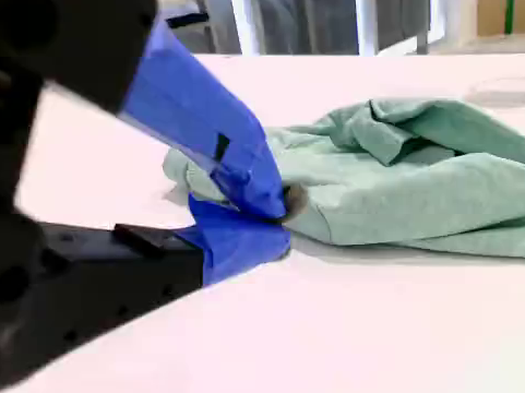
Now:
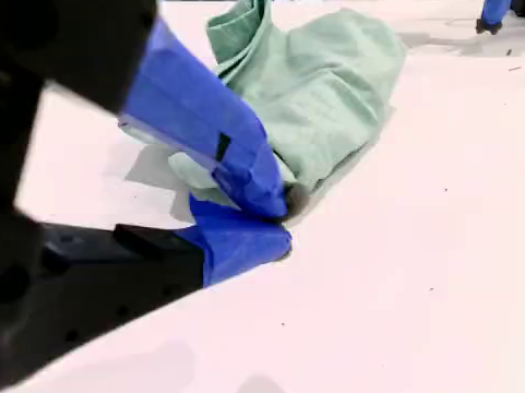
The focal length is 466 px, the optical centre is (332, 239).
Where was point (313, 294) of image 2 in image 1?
[395, 379]
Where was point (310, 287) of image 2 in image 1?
[391, 370]
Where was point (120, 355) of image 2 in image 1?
out of view
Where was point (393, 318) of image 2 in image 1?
out of view
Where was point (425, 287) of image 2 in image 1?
out of view
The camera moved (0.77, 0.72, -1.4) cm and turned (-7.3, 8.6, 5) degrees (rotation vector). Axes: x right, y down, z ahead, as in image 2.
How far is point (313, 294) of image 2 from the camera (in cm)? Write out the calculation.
In image 1: (395, 379)
Lens distortion: too large to triangulate
Estimated depth ≈ 18.6 cm
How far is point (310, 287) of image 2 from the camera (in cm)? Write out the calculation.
In image 1: (391, 370)
Lens distortion: too large to triangulate
Estimated depth ≈ 18.9 cm
